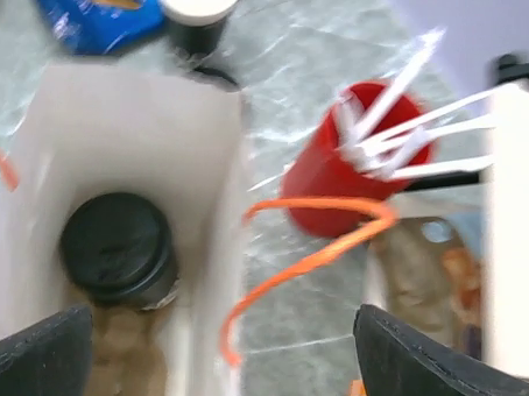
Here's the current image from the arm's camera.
> Does the extended centerline of the gripper come within 5 cm of the paper bag at (106, 129)?
no
> In order to align with the red cup, should the arm translate left or right?
right
> Quick one: fingertip distance to the black lid at (117, 238) (centimetres)? A rough figure will do.
22 cm
> Looking down the gripper's axis, how far ahead of the tips is the paper bag at (106, 129) (centimetres)? A rough figure will do.
16 cm
> If we only count the gripper's forward direction, how far is the red cup from the fingertips (centimetres)? A rough figure will do.
26 cm
